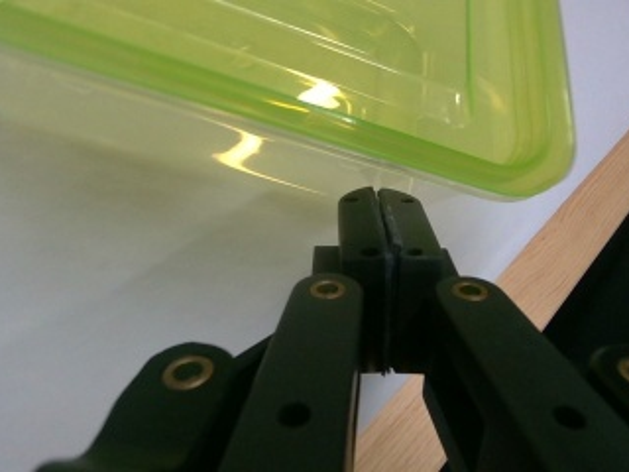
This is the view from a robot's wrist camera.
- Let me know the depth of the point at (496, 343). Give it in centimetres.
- About 6.0 centimetres.
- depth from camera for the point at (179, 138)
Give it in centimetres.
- About 13.9 centimetres.
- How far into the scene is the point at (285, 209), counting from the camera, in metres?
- About 0.143 metres.
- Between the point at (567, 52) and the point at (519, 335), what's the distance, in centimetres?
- About 19.3 centimetres.
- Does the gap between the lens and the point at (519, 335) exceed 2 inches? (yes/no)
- Yes.
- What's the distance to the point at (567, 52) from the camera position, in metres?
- About 0.196 metres.
